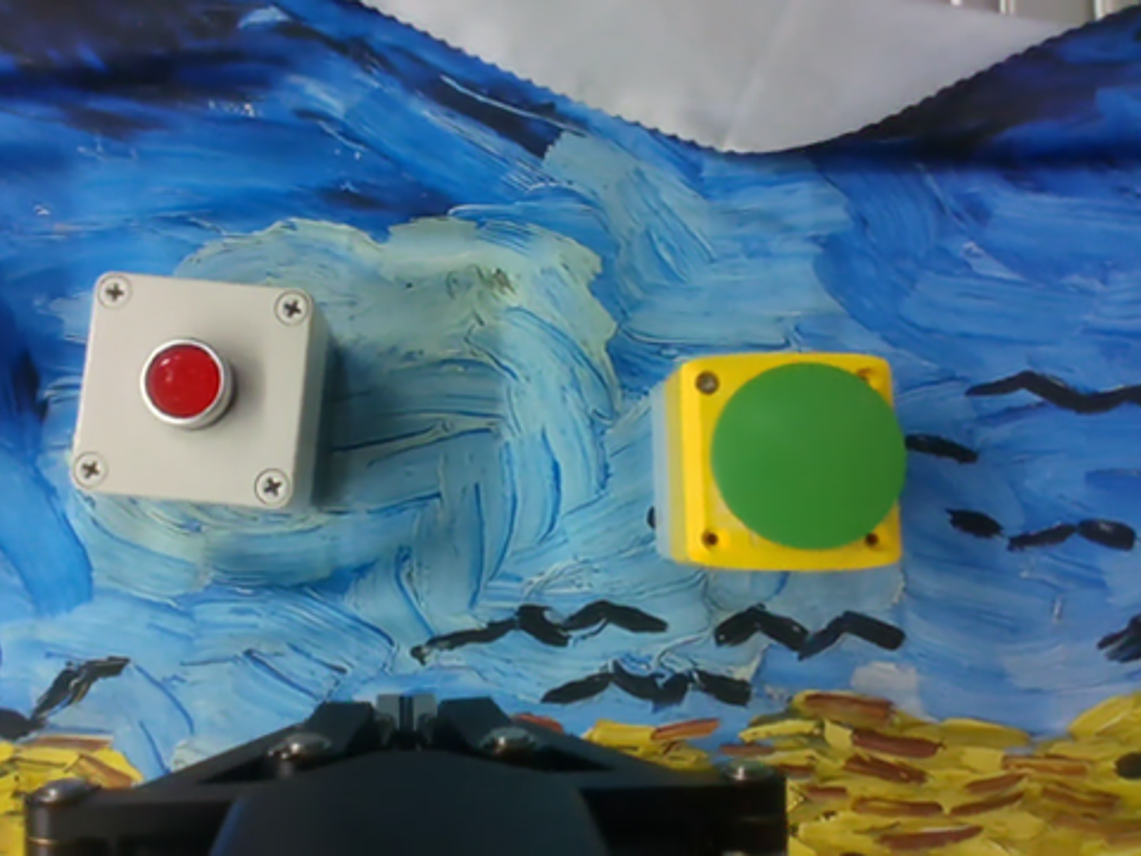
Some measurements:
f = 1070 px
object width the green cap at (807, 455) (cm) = 6.0
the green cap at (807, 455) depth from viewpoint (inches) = 13.5
